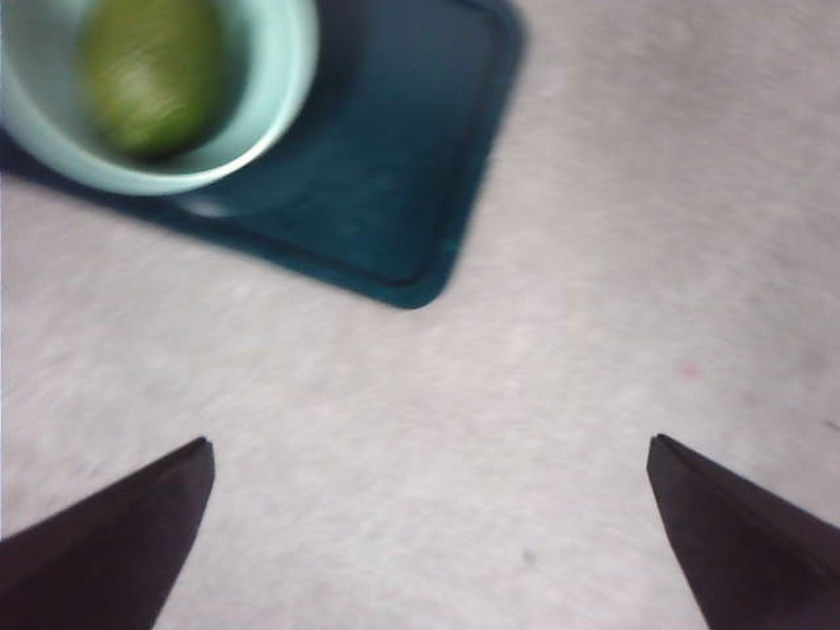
<question>How much does the wrist need to advance for the fingertips to be even with the dark tray at pixel (x=357, y=204), in centimeters? Roughly is fine.</question>
<answer>19</answer>
<question>Measure how far the bowl at pixel (x=269, y=33) is from the gripper's fingertips. In centimeters, please. Roughly is fine.</question>
<answer>21</answer>
<question>Where does the dark tray at pixel (x=357, y=204) sit laterally compared with the fingertips, in centimeters? Roughly is fine. Count left as positive.</question>
<answer>4</answer>
<question>In this wrist-cam shot, should you move up or down to point straight at the dark tray at pixel (x=357, y=204)?</question>
<answer>up</answer>
